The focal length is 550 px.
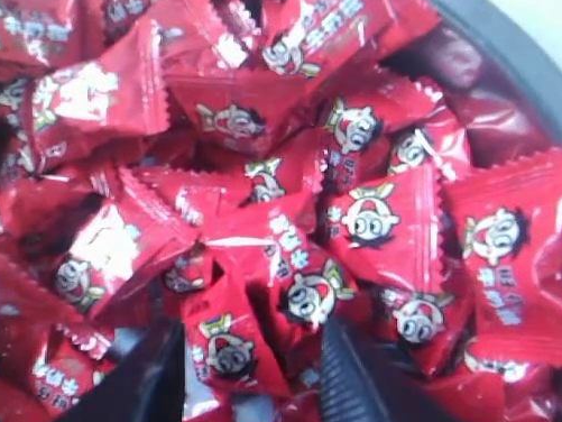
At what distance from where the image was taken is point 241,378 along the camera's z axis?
12.6 centimetres

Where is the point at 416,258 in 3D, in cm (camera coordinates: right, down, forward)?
(3.0, 1.0, 12.3)

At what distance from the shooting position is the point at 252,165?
140mm

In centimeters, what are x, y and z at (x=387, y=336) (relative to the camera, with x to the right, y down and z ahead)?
(2.5, 2.9, 13.1)

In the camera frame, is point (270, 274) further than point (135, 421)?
Yes

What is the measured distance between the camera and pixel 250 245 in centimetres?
12.6

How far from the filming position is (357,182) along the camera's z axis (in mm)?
137

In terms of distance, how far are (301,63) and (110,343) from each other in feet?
0.274

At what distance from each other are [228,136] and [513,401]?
8.5 centimetres

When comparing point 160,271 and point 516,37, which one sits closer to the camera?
point 516,37

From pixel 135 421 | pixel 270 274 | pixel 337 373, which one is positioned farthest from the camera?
pixel 270 274

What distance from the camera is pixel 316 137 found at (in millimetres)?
138

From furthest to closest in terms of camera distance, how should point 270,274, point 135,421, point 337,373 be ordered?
1. point 270,274
2. point 337,373
3. point 135,421

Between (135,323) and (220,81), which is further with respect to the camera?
(135,323)

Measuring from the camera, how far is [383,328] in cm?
13.2

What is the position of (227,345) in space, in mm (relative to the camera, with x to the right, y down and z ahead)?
(-12, 30, 125)

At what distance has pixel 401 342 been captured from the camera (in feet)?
0.427

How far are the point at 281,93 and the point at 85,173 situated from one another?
53mm

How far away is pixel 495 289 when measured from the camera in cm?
11.4

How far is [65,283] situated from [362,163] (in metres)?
0.079

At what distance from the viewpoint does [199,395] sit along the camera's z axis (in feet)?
0.462

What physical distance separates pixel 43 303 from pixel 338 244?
0.227 feet

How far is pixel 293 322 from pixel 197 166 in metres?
0.050
